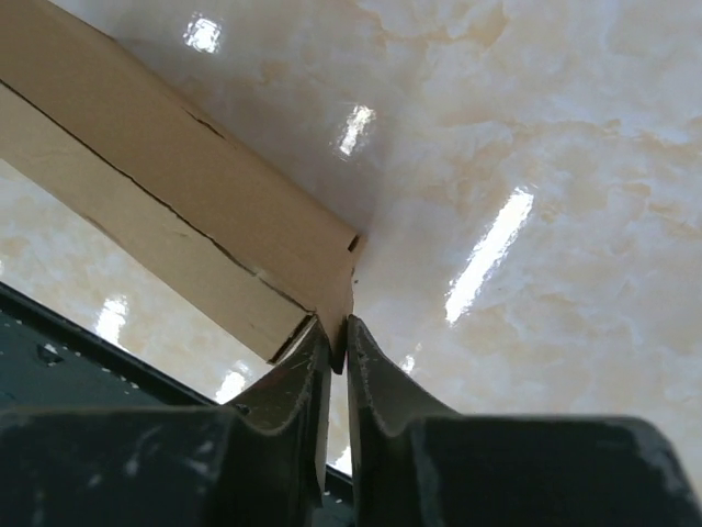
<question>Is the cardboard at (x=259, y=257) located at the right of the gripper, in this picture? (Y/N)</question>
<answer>N</answer>
